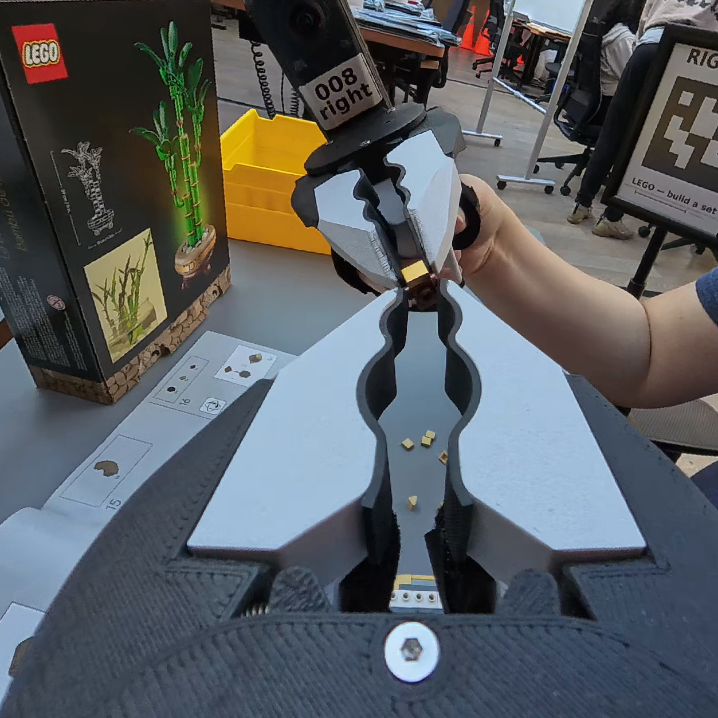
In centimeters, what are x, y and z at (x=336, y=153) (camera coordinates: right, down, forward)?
(-1.0, -11.0, 24.2)

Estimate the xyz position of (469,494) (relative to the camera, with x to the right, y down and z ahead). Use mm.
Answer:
(18, 21, 71)

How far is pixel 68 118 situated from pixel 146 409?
0.209m

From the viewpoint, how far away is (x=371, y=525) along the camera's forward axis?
74 millimetres

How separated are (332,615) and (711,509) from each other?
2.24 inches

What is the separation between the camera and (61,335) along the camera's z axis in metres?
0.352

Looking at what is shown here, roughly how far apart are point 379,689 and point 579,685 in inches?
0.81

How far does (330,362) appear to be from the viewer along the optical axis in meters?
0.103

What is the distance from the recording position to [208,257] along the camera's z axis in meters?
0.464

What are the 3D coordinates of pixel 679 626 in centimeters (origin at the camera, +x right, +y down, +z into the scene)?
(3.9, 3.2, 5.2)

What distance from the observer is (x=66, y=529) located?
0.307 metres

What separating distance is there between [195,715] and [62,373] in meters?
0.386

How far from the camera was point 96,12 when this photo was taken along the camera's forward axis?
0.891ft

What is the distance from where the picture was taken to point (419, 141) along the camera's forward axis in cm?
21.0

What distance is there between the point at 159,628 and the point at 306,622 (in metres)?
0.019

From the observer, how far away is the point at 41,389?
400mm

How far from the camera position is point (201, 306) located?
0.473 metres
